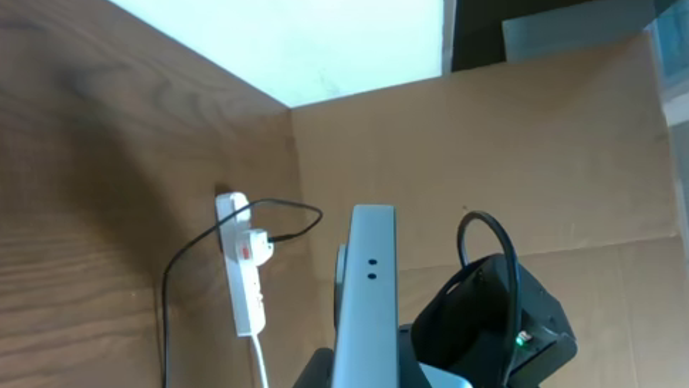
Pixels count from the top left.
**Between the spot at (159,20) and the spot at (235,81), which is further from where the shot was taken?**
The spot at (235,81)

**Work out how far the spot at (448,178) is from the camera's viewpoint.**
~40.1 inches

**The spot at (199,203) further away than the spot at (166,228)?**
Yes

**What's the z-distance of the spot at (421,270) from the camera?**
~40.2 inches

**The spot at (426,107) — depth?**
~40.8 inches

